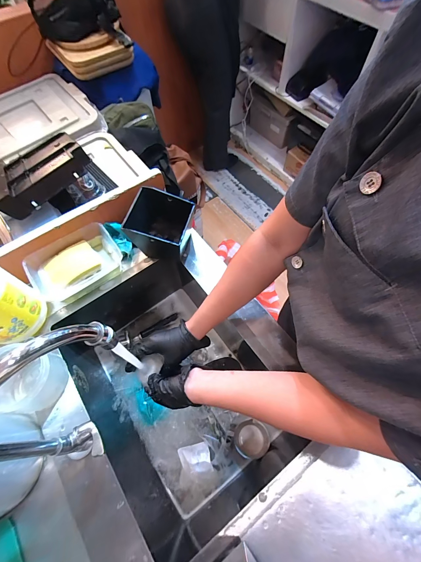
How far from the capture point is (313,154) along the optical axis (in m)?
0.294

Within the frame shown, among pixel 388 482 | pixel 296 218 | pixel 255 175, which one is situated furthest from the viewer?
pixel 255 175

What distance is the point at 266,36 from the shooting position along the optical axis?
1.444m

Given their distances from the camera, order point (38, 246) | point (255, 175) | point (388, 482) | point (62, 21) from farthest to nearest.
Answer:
point (255, 175)
point (62, 21)
point (38, 246)
point (388, 482)

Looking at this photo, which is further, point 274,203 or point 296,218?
point 274,203

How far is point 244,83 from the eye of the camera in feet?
5.094

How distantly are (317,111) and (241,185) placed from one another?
56.8cm

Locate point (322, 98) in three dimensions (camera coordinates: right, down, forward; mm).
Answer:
(539, -877, 1231)

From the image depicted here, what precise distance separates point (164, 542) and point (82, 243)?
24.55 inches

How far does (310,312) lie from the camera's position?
1.050 ft

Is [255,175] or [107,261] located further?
[255,175]

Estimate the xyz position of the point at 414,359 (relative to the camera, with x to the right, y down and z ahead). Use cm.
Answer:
(15.0, 5.8, 18.8)

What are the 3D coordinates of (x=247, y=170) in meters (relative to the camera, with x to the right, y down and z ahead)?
(0.251, -0.740, 1.723)

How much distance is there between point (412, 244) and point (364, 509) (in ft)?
1.377

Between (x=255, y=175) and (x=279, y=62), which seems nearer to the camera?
(x=279, y=62)

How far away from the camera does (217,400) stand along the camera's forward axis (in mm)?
385

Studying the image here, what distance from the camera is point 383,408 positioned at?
0.729 feet

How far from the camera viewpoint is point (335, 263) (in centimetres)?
24.7

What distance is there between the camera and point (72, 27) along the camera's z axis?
0.851m

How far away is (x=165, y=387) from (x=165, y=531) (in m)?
0.326

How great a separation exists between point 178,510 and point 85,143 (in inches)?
39.74

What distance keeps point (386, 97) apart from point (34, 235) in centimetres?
56.7

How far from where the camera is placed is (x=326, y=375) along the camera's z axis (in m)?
0.287
